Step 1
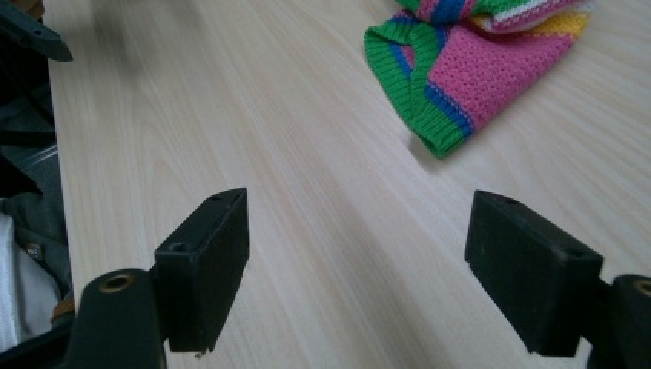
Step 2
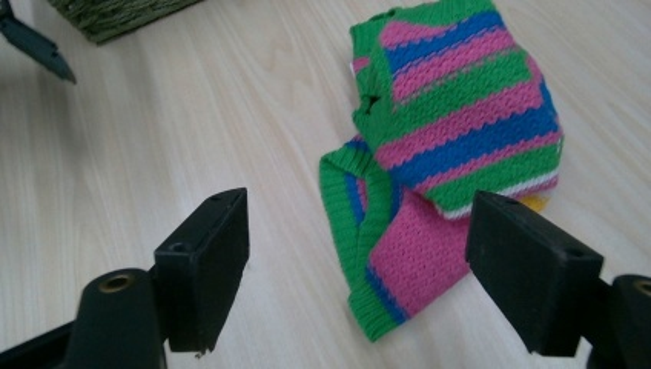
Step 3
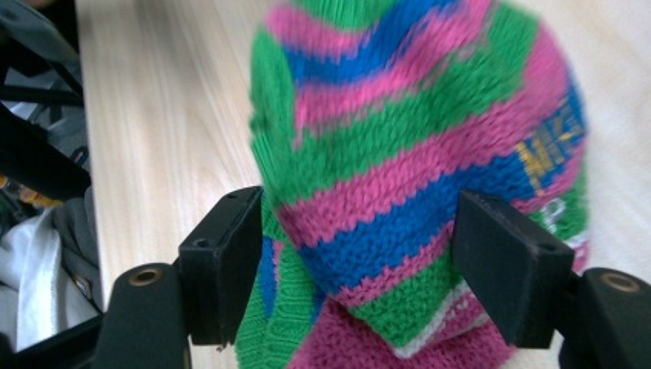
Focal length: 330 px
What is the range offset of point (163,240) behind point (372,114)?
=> around 4.6 cm
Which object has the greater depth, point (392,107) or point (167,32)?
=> point (167,32)
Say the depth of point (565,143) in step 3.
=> around 9.8 cm
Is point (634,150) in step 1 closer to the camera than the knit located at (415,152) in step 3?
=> no
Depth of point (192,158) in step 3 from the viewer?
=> around 17.9 cm
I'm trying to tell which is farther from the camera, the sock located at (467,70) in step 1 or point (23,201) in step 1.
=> point (23,201) in step 1
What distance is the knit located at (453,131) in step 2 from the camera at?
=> around 16.9 cm
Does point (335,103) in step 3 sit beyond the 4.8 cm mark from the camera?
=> yes
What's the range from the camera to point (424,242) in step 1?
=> around 16.7 cm
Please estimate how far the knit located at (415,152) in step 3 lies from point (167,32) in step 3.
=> around 20.5 cm
